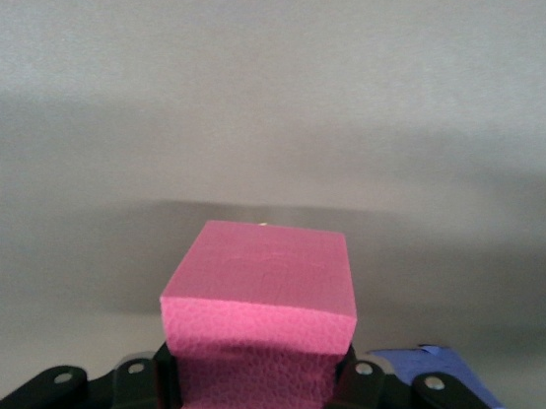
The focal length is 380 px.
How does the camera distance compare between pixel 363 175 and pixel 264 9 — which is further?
pixel 363 175

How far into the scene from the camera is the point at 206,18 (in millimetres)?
203

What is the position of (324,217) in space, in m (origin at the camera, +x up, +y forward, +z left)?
(-0.008, 0.237, -0.032)

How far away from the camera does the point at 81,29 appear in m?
0.200

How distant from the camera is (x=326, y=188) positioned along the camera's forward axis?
23.3 centimetres

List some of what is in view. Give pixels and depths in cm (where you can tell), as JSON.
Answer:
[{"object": "purple block", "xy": [442, 366]}, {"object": "red block", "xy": [259, 302], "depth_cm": 11.3}]

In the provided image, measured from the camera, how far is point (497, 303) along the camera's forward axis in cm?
26.4

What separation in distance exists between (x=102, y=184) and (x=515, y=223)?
0.863 feet

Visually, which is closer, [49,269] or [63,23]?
[63,23]

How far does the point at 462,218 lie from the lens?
0.245 metres

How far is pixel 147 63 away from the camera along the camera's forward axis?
207 millimetres

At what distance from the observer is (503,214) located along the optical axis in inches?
9.69

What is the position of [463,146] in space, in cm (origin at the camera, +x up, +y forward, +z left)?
(3.6, 23.2, -11.9)

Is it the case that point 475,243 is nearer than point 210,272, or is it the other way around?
point 210,272

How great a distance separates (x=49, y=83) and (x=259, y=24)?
117 mm

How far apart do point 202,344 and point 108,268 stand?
0.140m

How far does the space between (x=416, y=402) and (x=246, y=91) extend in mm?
171

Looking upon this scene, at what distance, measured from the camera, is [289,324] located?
11.5 centimetres
